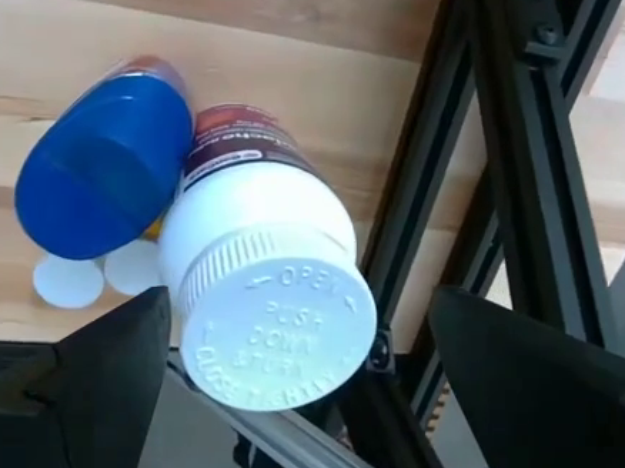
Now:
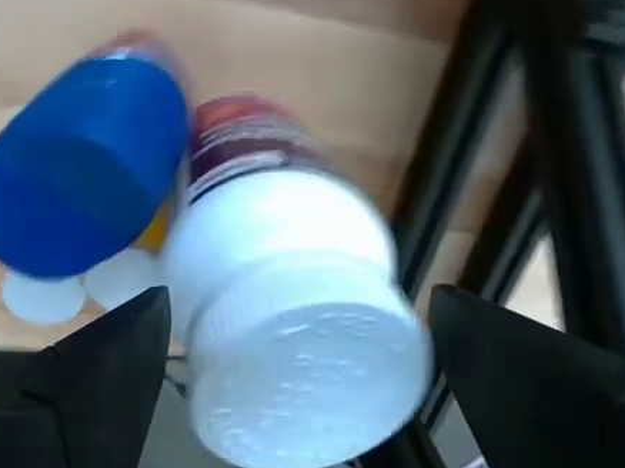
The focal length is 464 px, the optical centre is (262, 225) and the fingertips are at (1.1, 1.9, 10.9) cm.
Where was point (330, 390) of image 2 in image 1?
[295, 334]
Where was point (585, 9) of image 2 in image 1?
[521, 29]
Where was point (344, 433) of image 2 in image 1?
[309, 373]
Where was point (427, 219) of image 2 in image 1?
[407, 217]
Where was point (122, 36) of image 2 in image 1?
[135, 57]
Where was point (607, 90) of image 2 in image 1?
[545, 98]
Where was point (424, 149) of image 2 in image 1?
[402, 153]
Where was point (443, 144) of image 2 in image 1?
[418, 149]
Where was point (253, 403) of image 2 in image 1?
[231, 343]
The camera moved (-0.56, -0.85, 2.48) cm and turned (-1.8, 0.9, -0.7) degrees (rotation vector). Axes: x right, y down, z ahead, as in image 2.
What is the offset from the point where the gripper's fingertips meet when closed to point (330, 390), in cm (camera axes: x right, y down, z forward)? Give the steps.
In image 1: (295, 334)
Lens distortion: small
With the camera's turn undone = (295, 334) rotated by (1.8, -0.9, 0.7) degrees = (286, 319)
Disparity in y = 319 − 390 = -71 px
Pixels from centre = 319 − 225 = 94 px
Depth = (focal length × move down − pixels from centre × move ahead) ÷ disparity = (464 × (-0.85) − 94 × 2.48) ÷ (-71) = (-394.4 − 233.12) ÷ (-71) = -627.52 ÷ (-71) = 8.8 cm
Right of the camera = (x − centre x) × depth ÷ focal length = (330 − 262) × 8.8 ÷ 464 = 1.3 cm
Down from the camera = (y − centre y) × depth ÷ focal length = (390 − 225) × 8.8 ÷ 464 = 3.1 cm
From the fingertips = (right, down, depth) − fingertips = (1.3, 3.1, 8.8) − (1.1, 1.9, 10.9) = (0.2, 1.2, -2.1) cm
Between the fingers? yes
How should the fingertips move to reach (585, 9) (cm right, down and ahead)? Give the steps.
In image 1: (521, 29)
Lens distortion: small
With the camera's turn undone = (521, 29) rotated by (1.8, -0.9, 0.7) degrees = (517, 17)
Disparity in x = 517 − 585 = -68 px
Pixels from centre = 517 − 262 = 255 px
Depth = (focal length × move right − pixels from centre × move ahead) ÷ disparity = (464 × (-0.56) − 255 × 2.48) ÷ (-68) = (-259.84 − 632.4) ÷ (-68) = -892.24 ÷ (-68) = 13.1 cm
Right of the camera ≈ 9.3 cm
Down from the camera ≈ -6.2 cm
From the fingertips = (right, down, depth) − fingertips = (9.3, -6.2, 13.1) − (1.1, 1.9, 10.9) = (8.2, -8.1, 2.2) cm
Between the fingers? no
